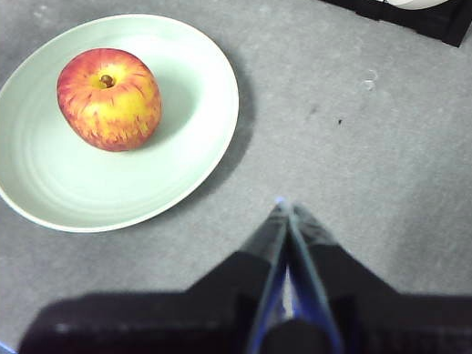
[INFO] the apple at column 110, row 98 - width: 3 inches.
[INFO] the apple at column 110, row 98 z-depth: 11 inches.
